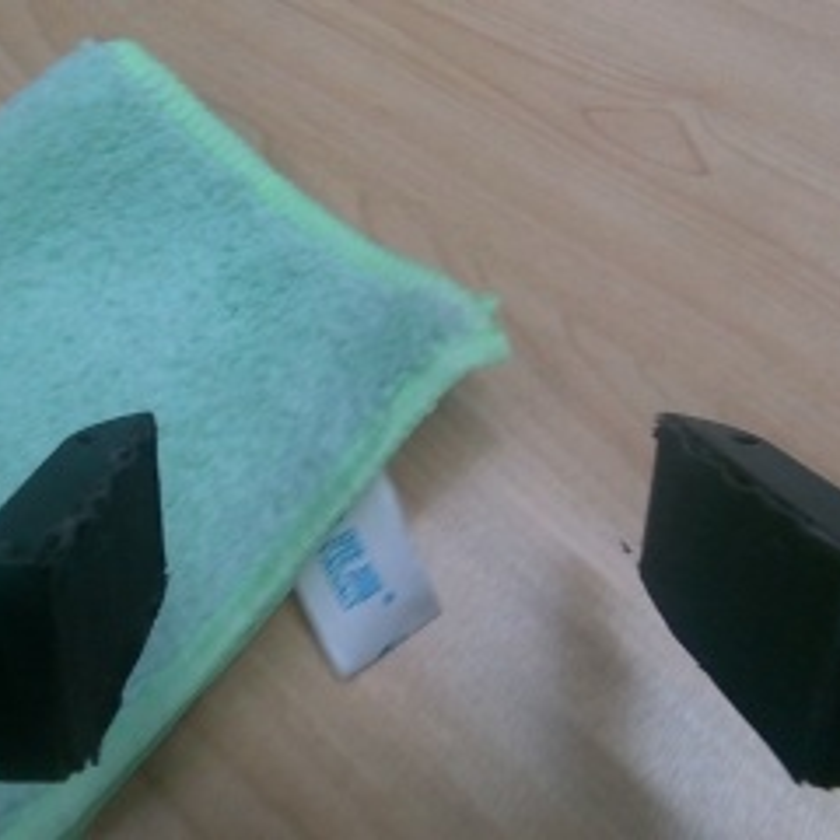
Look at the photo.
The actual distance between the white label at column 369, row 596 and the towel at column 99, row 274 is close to 8 cm.
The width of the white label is 2 cm.
